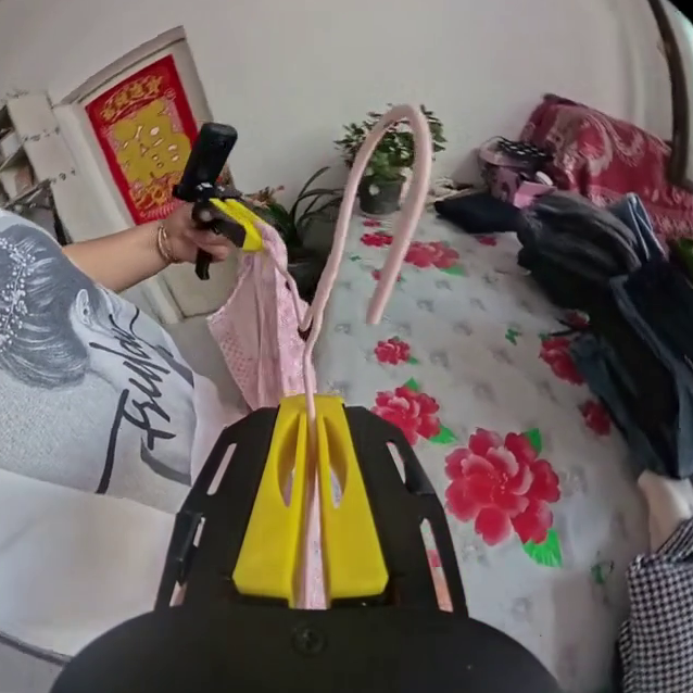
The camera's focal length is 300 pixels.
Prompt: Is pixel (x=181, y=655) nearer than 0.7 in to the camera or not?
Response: no

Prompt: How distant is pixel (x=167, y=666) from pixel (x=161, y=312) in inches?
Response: 77 in

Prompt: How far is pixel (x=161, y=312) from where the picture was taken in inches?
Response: 65 in

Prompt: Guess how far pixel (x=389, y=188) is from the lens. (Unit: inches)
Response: 39 in

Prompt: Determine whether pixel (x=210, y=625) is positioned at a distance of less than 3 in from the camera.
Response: yes

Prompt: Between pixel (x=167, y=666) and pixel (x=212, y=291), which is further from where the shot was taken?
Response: pixel (x=212, y=291)

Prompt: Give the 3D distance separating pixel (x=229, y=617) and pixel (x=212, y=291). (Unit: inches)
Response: 71 in

